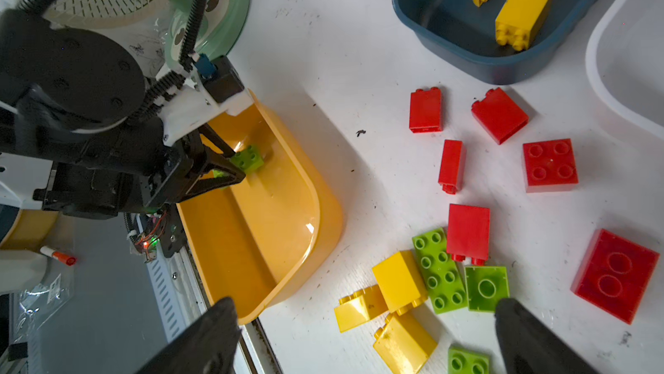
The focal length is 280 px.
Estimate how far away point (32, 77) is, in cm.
16.7
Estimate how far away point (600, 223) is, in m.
0.218
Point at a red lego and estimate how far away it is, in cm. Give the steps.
Location: (617, 267)
Endpoints: (600, 307), (629, 240)
Apparent size = √((629 − 600)² + (307 − 240)²) = 73 px
True size ≈ 4.8 cm
Depth = focal length × true size ÷ apparent size = 280 × 4.8 ÷ 73 = 18.4 cm
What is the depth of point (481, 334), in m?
0.236
